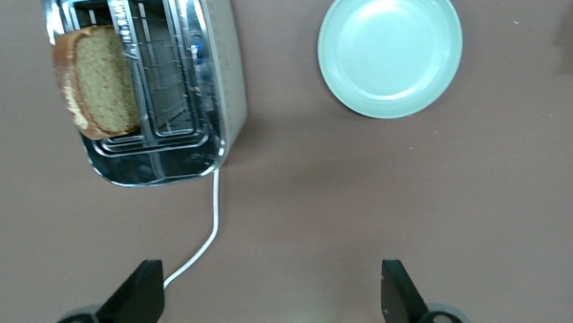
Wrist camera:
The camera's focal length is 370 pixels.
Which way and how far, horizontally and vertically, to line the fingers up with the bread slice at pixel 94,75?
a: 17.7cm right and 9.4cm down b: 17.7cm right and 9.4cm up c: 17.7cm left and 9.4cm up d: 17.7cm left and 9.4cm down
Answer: c
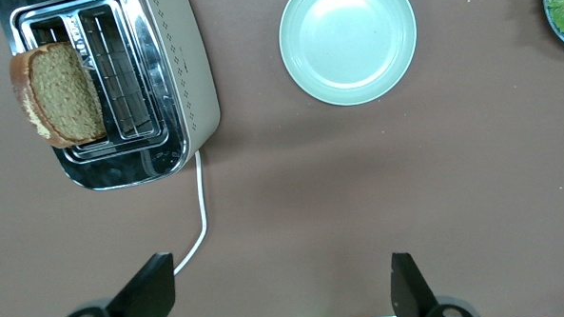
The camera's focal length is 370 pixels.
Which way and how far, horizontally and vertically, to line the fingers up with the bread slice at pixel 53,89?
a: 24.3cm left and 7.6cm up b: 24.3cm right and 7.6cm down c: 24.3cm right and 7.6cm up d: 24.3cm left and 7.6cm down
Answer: a
